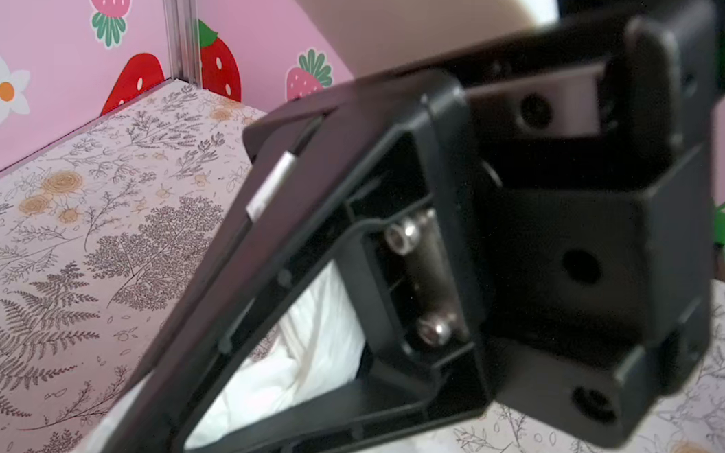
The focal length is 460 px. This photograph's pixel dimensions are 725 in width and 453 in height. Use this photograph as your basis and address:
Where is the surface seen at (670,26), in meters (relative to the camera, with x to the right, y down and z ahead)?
(0.040, -0.024, 0.072)

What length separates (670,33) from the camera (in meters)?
0.072

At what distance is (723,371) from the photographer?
434 mm

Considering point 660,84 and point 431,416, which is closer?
point 660,84

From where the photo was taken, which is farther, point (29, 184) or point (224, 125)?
point (224, 125)

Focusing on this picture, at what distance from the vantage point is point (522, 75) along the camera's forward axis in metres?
0.089

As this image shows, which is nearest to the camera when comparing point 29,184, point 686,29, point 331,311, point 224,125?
point 686,29

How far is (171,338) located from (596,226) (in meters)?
0.075

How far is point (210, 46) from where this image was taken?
0.705 metres

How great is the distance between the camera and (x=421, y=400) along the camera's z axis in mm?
96

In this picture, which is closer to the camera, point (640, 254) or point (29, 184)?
point (640, 254)

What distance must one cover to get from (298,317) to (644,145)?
62mm

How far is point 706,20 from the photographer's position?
0.075 metres

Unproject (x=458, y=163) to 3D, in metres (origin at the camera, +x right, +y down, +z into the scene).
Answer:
(0.016, -0.010, 0.088)

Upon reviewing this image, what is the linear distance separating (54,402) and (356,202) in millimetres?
319

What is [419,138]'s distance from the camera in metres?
0.082

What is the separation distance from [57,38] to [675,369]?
0.631 m

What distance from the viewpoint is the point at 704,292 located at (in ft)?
0.285

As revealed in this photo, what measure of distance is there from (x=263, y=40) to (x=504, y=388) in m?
0.648

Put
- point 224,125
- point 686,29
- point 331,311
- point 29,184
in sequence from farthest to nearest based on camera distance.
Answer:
point 224,125, point 29,184, point 331,311, point 686,29

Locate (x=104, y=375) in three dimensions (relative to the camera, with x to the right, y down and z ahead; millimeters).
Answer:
(-192, 103, 309)

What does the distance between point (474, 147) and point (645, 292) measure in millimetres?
35

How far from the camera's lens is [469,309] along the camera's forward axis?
9.5cm
